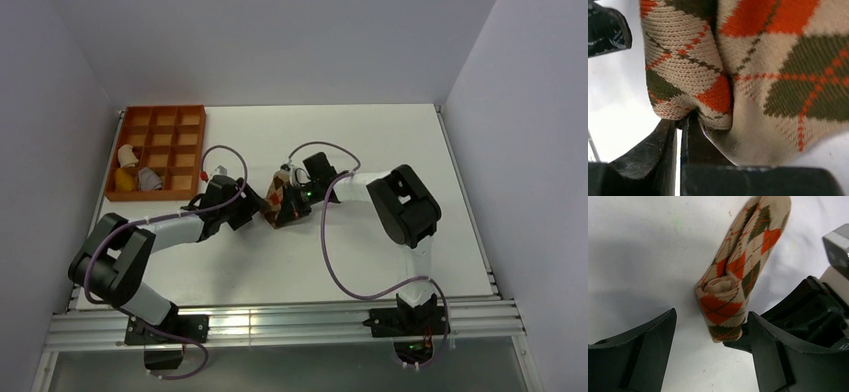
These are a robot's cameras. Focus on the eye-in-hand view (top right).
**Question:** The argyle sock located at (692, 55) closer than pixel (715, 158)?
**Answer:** no

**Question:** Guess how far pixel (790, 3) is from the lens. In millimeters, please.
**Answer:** 94 millimeters

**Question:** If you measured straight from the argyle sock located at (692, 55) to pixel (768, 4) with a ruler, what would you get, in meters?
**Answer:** 0.034 meters

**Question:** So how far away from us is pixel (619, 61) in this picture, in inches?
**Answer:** 8.8 inches

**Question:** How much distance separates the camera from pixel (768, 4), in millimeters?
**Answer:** 99 millimeters

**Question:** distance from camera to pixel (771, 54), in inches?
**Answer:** 4.2 inches

